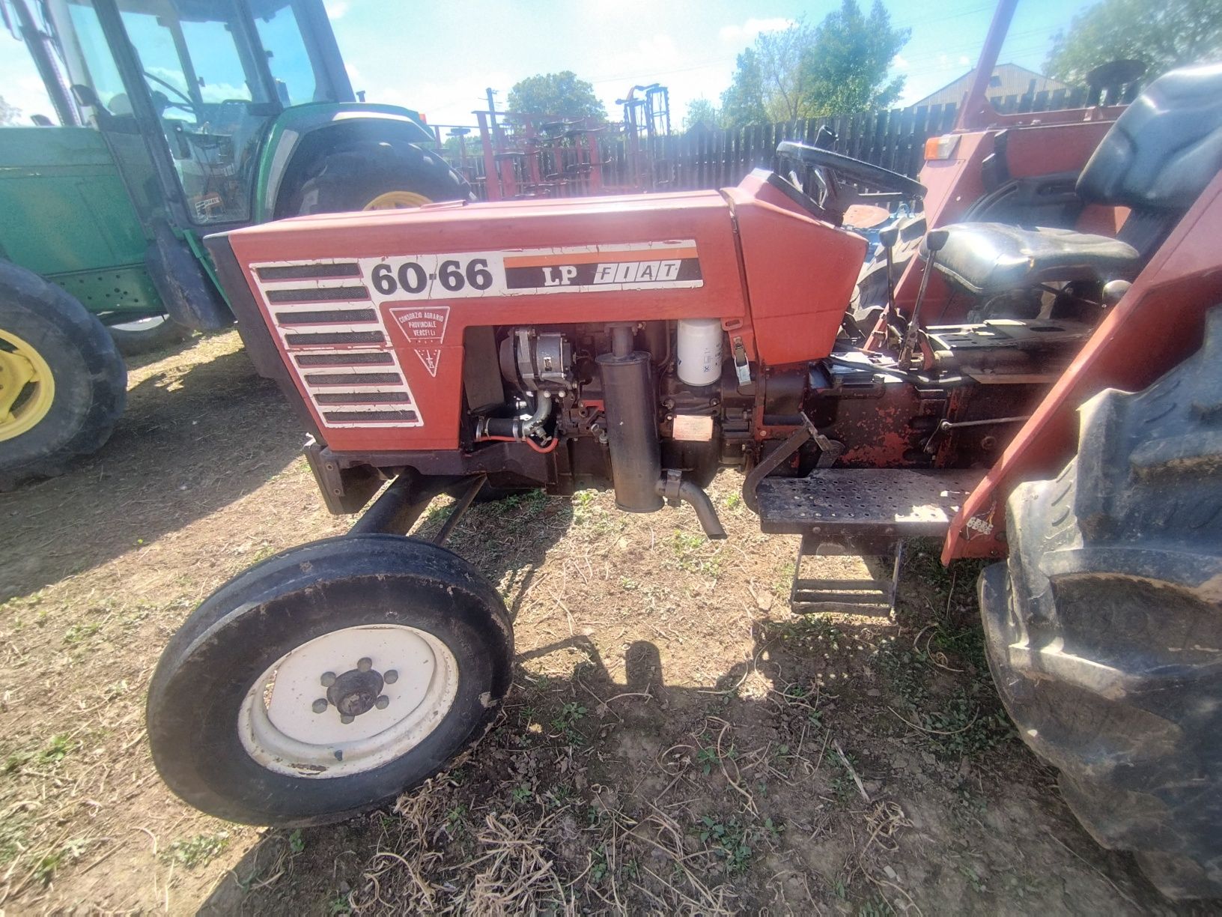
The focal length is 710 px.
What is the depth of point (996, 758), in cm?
144.1
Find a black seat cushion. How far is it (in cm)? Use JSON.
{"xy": [1029, 257], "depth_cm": 138.6}
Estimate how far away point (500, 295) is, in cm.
135.1
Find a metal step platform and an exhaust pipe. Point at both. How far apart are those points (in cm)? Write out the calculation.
Metal step platform: at (858, 524), depth ≈ 145.4 cm
Exhaust pipe: at (632, 423), depth ≈ 146.6 cm
Offset across the image ≈ 50.4 cm
Depth offset = 146.6 − 145.4 = 1.2 cm
Straight-line distance = √(offset across the image² + depth offset²) = √(50.4² + 1.2²) = 50.4 cm
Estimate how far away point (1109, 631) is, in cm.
100.2
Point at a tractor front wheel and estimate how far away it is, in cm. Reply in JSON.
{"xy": [329, 681], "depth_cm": 134.8}
